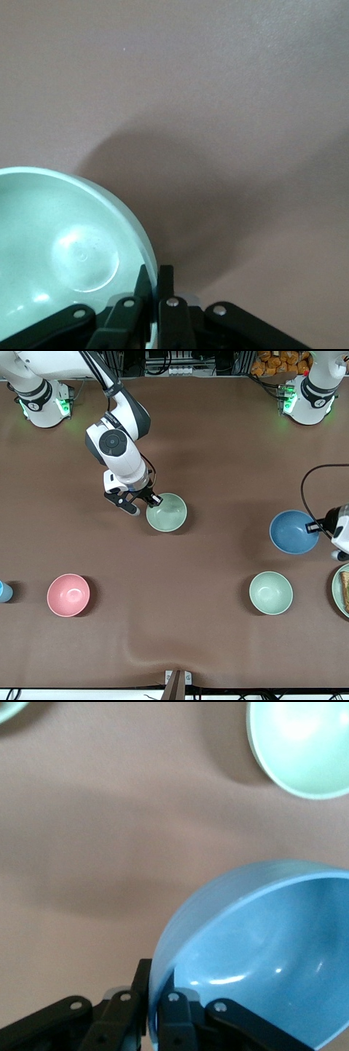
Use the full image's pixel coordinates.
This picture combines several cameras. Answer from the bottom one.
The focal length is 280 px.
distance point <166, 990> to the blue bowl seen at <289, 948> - 9.6 centimeters
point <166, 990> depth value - 12.3 centimeters
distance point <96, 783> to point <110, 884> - 10.4 centimeters
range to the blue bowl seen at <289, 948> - 18.1 centimeters
